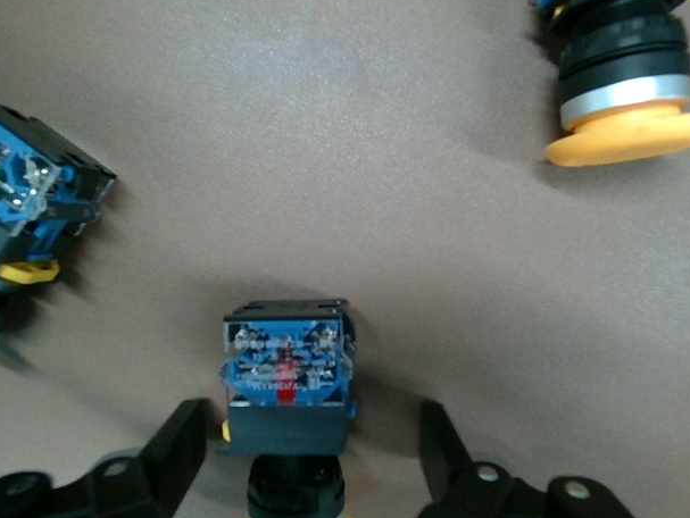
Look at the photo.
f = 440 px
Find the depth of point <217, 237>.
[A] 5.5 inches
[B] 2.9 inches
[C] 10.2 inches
A
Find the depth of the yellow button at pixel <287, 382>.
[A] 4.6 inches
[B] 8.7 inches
A
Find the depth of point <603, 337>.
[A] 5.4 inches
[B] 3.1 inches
A
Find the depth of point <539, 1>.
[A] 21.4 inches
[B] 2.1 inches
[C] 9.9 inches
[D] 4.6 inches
D
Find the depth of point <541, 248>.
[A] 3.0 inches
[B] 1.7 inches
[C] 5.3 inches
C
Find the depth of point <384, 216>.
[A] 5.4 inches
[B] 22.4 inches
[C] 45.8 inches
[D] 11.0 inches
A
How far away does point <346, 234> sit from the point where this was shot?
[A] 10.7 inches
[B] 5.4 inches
B
